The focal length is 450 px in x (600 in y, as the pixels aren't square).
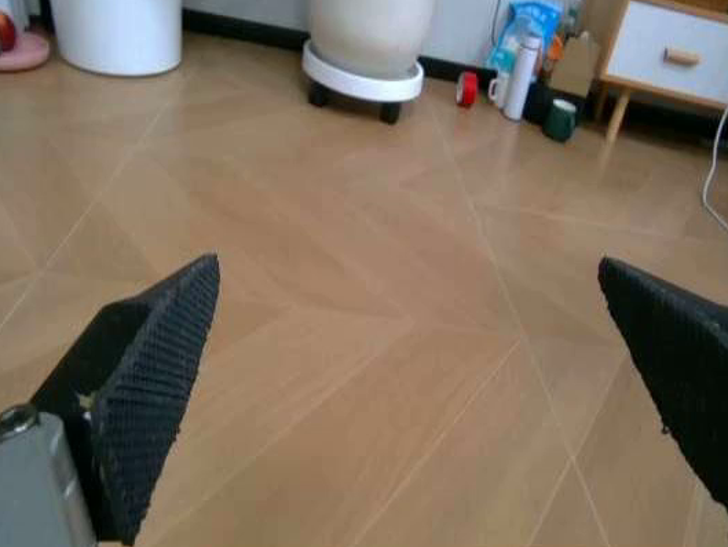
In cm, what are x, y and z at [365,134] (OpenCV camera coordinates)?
(0.3, -31.1, 131.7)

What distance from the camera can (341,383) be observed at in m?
0.67

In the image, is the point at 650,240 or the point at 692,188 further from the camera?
the point at 692,188

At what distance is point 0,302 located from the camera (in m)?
0.65

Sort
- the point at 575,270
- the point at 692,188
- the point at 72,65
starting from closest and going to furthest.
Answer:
the point at 575,270
the point at 72,65
the point at 692,188

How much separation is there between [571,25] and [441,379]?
1.48m

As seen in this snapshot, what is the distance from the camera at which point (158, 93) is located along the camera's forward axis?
126.2 cm

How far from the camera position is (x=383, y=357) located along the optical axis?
28.22 inches

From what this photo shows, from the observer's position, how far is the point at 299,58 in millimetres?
1717

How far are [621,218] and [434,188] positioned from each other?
0.54 metres

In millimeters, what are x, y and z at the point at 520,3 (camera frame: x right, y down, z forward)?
(609, -786, 1698)

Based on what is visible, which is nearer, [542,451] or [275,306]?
[542,451]

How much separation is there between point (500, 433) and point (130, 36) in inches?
49.73

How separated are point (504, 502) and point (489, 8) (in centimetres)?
158.4

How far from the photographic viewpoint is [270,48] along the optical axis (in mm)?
1729

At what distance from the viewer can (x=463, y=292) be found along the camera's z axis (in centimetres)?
87.0

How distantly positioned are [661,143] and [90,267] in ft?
6.57

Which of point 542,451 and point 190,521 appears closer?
point 190,521

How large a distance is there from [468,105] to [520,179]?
0.44 m

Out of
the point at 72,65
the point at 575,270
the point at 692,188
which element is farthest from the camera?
the point at 692,188

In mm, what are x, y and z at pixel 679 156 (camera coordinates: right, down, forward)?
(1227, -341, 1707)

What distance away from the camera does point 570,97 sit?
160.8 centimetres

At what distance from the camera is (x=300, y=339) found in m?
0.71
